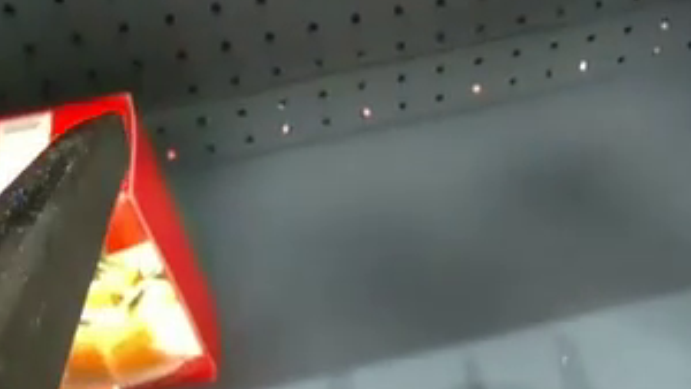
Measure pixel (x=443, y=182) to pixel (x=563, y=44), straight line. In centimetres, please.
That's roughly 12.2 centimeters.
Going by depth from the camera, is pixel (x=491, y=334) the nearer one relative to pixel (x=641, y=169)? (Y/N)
Y
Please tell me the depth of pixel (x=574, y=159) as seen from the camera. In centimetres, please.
Depth: 46.1 centimeters.
